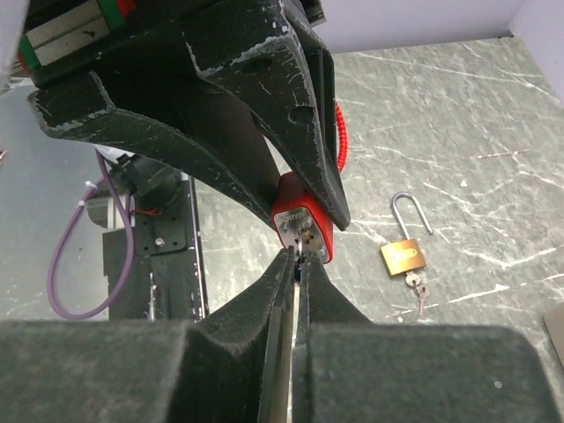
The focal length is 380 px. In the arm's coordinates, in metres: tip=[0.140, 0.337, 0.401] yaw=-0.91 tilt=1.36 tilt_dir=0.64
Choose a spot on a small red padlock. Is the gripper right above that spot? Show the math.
Small red padlock: at (302, 224)
Spot straight below the gripper: (291, 365)
Error right in the picture ≈ 0.001 m
Error up in the picture ≈ 0.013 m
Picture right, in the arm's axes = (cos(yaw), sin(yaw)) = (cos(-0.91), sin(-0.91)) = (0.614, -0.790)
Picture up, in the arm's axes = (-sin(yaw), cos(yaw)) = (0.790, 0.614)
Move = error right × picture right + error up × picture up = 0.001 × (0.614, -0.790) + 0.013 × (0.790, 0.614) = (0.011, 0.007) m
Target = tip + move = (0.140, 0.337) + (0.011, 0.007) = (0.151, 0.344) m
Length of the move = √(0.011² + 0.007²) = 0.013 m
Lined up (within 0.02 m)? 0.013 < 0.02, so yes
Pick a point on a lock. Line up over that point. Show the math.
Lock: at (404, 259)
Spot straight below the gripper: (291, 365)
Error right in the picture ≈ 0.160 m
Error up in the picture ≈ 0.143 m
Picture right, in the arm's axes = (cos(yaw), sin(yaw)) = (cos(-0.91), sin(-0.91)) = (0.614, -0.790)
Picture up, in the arm's axes = (-sin(yaw), cos(yaw)) = (0.790, 0.614)
Move = error right × picture right + error up × picture up = 0.160 × (0.614, -0.790) + 0.143 × (0.790, 0.614) = (0.211, -0.039) m
Target = tip + move = (0.140, 0.337) + (0.211, -0.039) = (0.351, 0.298) m
Length of the move = √(0.211² + (-0.039)²) = 0.215 m
Already lined up (within 0.02 m)? 0.215 ≥ 0.02, so no
